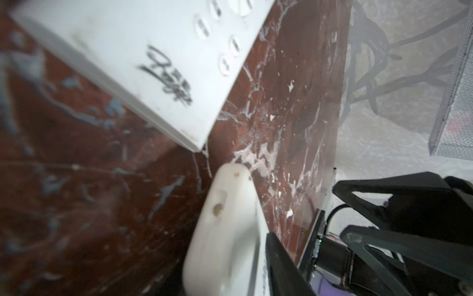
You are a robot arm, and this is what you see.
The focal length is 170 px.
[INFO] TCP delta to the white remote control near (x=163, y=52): 2.1 cm to the left, 8.9 cm up, 0.5 cm back
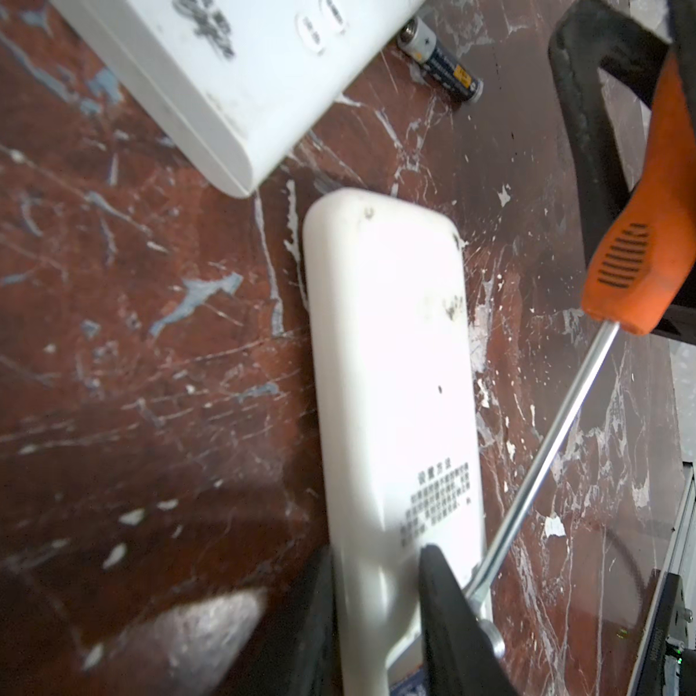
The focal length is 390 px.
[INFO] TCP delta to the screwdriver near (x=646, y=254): 7.0 cm to the right, 6.3 cm up, 3.6 cm forward
